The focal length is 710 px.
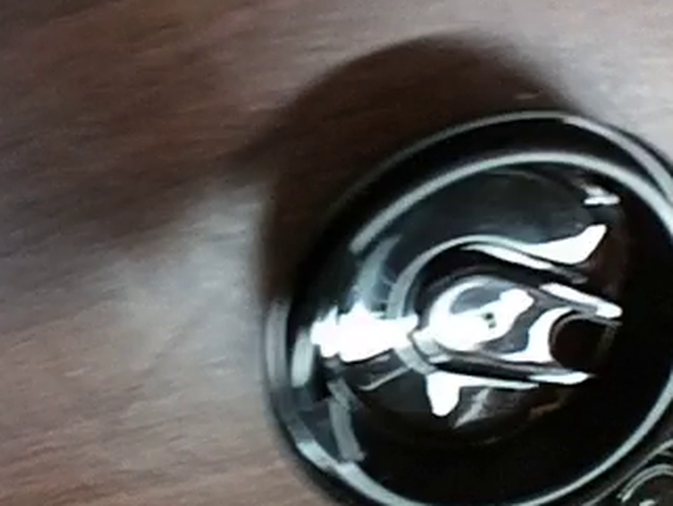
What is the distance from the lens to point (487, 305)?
5.22 inches

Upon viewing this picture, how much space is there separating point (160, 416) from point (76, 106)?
0.227 ft

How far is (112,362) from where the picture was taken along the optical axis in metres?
0.138

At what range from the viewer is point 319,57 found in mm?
116

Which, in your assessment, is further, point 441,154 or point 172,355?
point 172,355

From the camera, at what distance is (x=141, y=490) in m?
0.156

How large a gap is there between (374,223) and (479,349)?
42 millimetres

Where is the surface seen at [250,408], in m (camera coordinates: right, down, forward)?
(-0.018, 0.033, 0.149)

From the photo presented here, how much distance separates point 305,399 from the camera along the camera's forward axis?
12.1 cm

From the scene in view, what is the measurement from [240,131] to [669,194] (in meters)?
0.075

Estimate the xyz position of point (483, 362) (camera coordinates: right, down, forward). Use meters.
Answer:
(0.029, 0.022, 0.138)

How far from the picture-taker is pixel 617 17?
12.1 centimetres

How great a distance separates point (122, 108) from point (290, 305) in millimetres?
44

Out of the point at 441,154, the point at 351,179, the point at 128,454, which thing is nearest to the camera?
the point at 441,154

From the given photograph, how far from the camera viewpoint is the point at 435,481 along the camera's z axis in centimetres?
13.9

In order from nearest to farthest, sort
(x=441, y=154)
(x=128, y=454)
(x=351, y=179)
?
(x=441, y=154)
(x=351, y=179)
(x=128, y=454)

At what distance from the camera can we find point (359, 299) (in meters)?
0.121

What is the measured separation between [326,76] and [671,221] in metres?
0.066

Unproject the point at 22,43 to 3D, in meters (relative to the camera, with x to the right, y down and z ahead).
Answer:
(-0.053, -0.035, 0.106)

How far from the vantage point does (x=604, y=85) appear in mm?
128

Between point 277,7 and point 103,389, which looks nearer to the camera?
point 277,7

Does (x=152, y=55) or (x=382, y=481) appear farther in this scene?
(x=382, y=481)

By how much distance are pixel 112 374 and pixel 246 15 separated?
7.7cm
